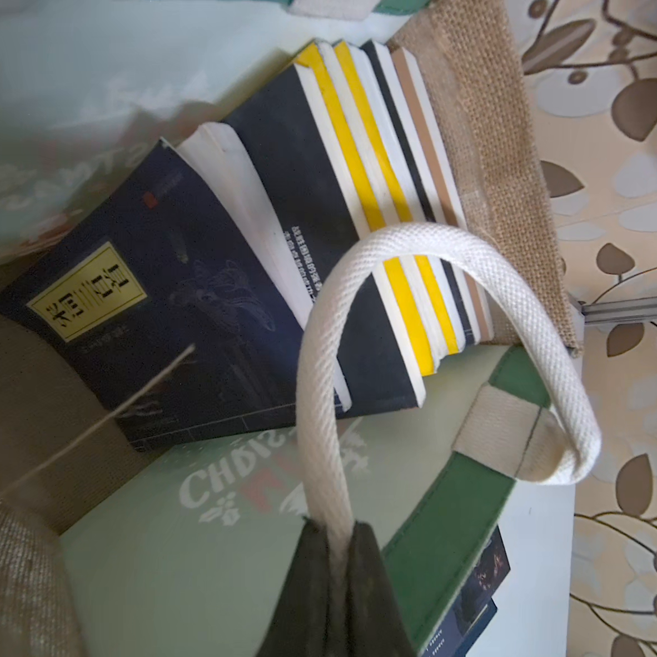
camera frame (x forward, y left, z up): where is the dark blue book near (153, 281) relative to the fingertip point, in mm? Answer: (89, 92, 74)
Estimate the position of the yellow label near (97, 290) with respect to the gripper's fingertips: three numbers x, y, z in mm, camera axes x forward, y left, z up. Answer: (107, 131, 72)
